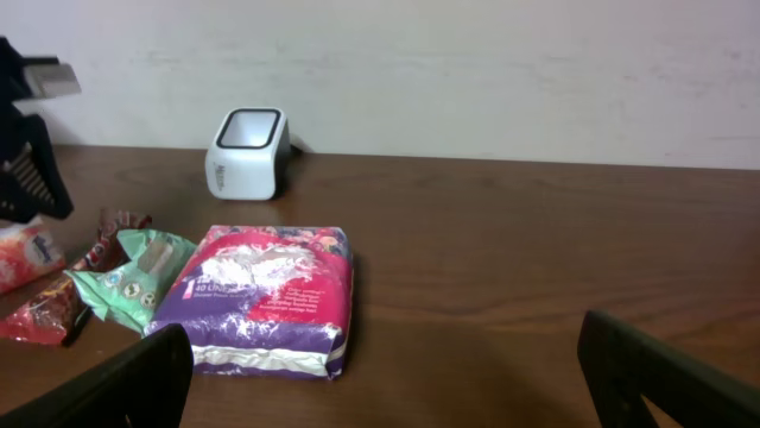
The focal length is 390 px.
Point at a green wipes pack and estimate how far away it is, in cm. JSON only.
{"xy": [122, 293], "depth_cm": 29.0}
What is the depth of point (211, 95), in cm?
59.6
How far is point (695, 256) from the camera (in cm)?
39.0
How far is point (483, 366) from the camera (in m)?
0.281
